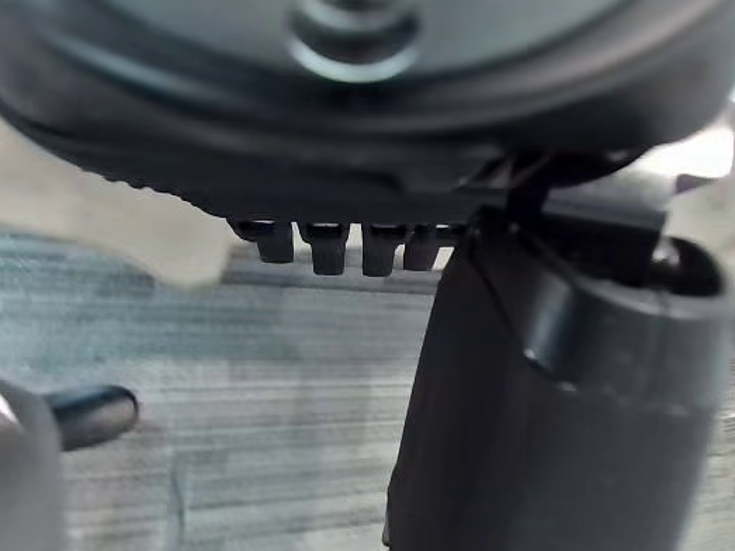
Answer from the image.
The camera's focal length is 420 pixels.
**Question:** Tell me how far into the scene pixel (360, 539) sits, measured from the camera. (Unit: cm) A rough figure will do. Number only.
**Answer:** 56

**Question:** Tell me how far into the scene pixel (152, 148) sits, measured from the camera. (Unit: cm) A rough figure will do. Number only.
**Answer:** 6

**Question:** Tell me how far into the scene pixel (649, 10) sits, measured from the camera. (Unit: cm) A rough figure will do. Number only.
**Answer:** 5

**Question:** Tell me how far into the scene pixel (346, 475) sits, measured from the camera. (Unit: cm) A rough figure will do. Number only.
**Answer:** 57

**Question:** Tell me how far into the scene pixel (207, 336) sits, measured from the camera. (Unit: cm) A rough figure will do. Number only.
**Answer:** 55

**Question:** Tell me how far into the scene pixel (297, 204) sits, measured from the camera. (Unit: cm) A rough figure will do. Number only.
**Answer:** 8

